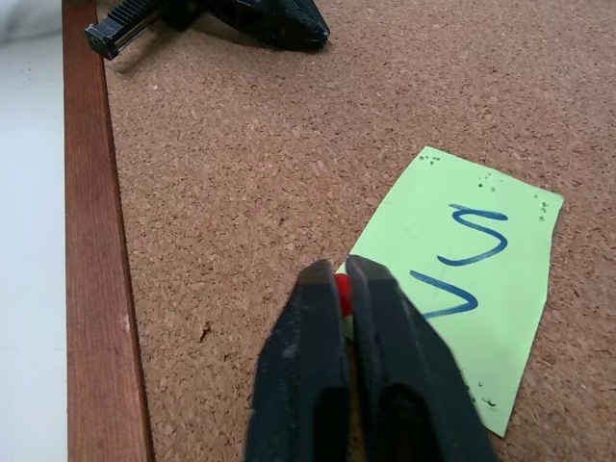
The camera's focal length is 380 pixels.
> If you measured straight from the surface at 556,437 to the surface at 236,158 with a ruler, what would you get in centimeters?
12.3 centimetres.
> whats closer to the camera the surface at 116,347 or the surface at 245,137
The surface at 116,347.
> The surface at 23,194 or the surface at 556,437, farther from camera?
The surface at 23,194.
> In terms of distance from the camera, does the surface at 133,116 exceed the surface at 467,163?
Yes.
